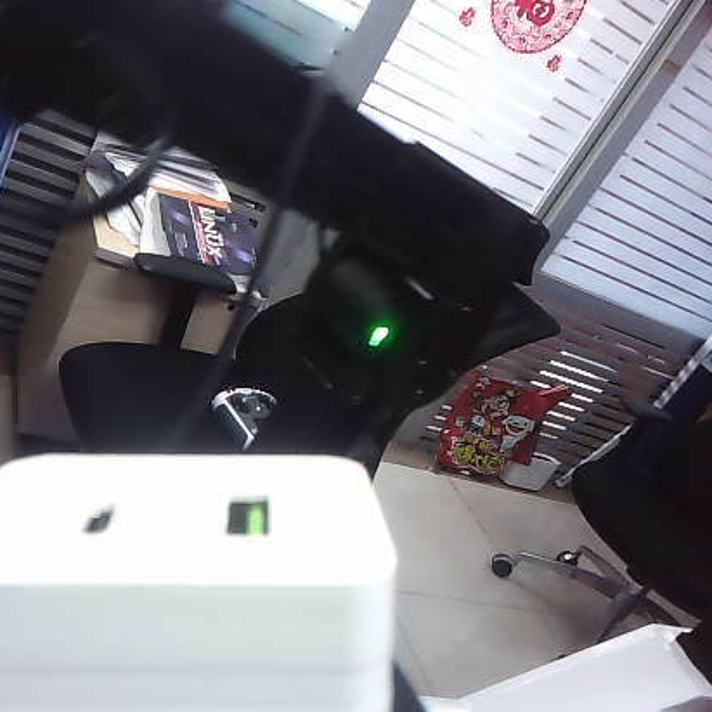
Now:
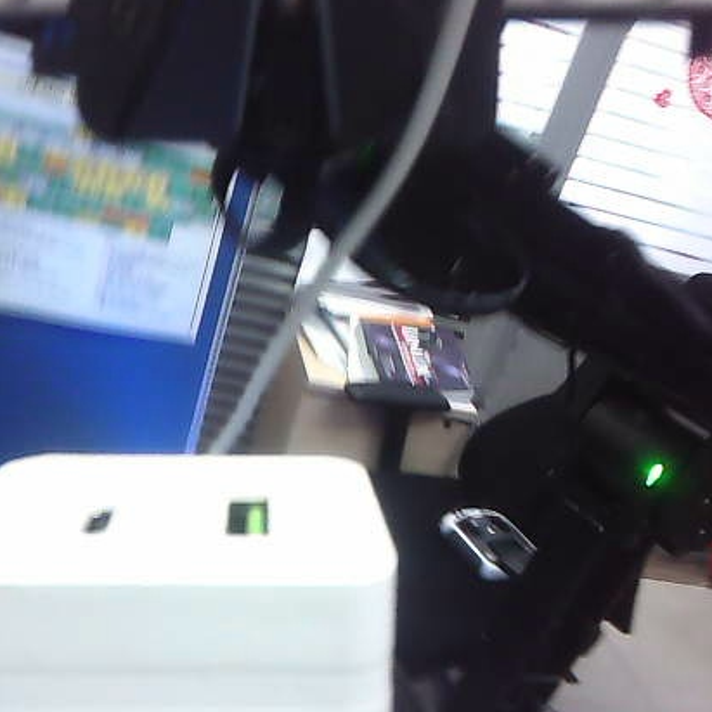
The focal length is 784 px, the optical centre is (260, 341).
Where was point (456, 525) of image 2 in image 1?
[226, 400]
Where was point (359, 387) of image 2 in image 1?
[150, 260]
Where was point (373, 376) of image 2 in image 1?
[164, 251]
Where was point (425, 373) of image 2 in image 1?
[216, 254]
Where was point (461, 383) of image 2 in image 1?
[249, 269]
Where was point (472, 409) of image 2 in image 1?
[256, 295]
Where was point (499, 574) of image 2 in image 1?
[261, 447]
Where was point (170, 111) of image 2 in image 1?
moved
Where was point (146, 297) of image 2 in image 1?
out of view
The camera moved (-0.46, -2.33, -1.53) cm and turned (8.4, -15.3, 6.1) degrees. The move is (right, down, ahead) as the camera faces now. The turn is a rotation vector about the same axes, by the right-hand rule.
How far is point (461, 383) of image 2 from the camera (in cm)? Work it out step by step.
In image 1: (249, 269)
Lens distortion: small
Without the rotation = (249, 269) rotated by (-8.4, 15.3, -6.1) degrees = (461, 374)
Disparity in y = 374 − 383 = -9 px, too small to triangulate
Estimated depth ≈ 176.3 cm
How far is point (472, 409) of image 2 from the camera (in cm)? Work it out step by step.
In image 1: (256, 295)
Lens distortion: small
Without the rotation = (256, 295) rotated by (-8.4, 15.3, -6.1) degrees = (472, 400)
Disparity in y = 400 − 409 = -9 px, too small to triangulate
Estimated depth ≈ 171.4 cm
